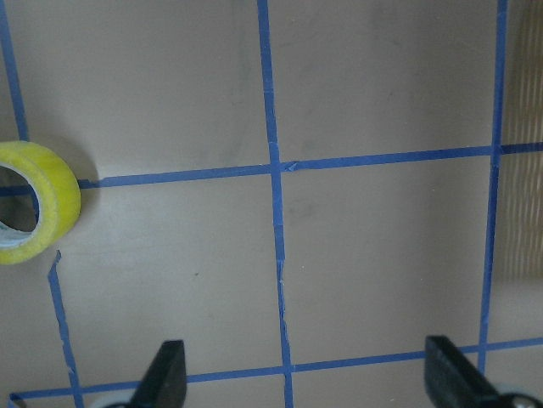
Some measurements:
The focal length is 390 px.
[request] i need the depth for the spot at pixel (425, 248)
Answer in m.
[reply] 0.446m or so.
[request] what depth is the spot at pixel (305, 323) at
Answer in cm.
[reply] The camera is 45.7cm from the spot at pixel (305, 323).
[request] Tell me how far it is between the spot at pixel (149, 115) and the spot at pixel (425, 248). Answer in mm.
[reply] Close to 330mm.
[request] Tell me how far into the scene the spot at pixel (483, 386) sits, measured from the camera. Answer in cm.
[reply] Close to 11.1cm.
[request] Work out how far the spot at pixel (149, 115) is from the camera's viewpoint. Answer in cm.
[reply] I'd say 39.3cm.
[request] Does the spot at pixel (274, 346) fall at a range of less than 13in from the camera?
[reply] Nope.
